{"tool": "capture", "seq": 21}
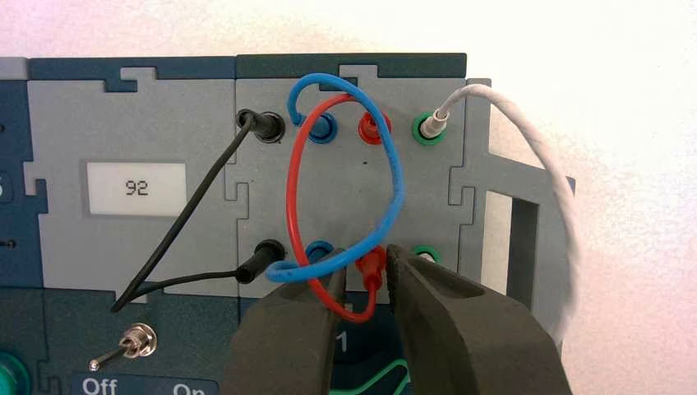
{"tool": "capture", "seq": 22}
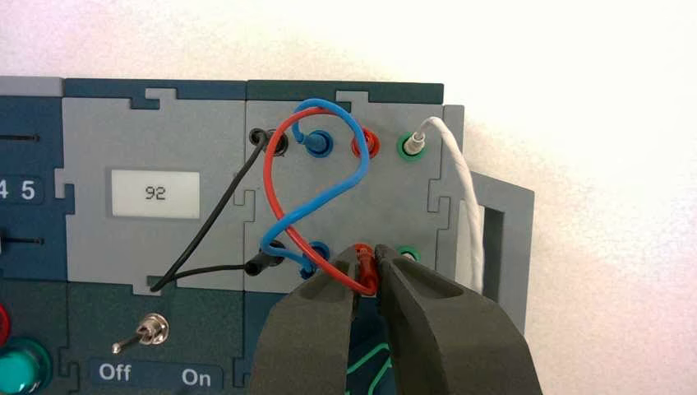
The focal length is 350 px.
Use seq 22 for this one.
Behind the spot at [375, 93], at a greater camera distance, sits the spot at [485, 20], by 7.1cm.
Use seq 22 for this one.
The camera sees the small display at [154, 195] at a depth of 18.4cm.
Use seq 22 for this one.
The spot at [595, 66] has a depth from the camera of 24.5cm.
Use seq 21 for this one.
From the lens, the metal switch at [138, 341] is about 16.2cm away.
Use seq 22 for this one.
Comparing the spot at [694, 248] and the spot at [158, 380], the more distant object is the spot at [694, 248].
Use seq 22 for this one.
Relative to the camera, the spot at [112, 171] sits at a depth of 18.4cm.
